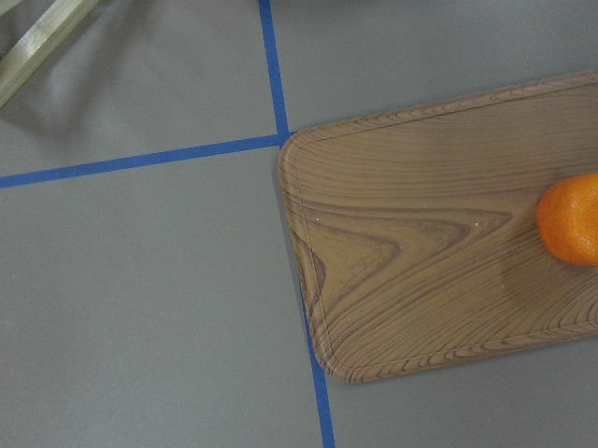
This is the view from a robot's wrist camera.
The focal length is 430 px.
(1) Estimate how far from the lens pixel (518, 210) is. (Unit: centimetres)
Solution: 36.1 centimetres
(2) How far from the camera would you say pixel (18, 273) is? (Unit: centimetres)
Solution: 38.3 centimetres
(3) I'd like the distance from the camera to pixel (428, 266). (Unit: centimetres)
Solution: 36.0 centimetres
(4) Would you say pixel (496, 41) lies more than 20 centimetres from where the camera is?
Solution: yes
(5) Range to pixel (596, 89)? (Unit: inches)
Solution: 14.3 inches
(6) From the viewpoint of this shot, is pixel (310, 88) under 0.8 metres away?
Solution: yes
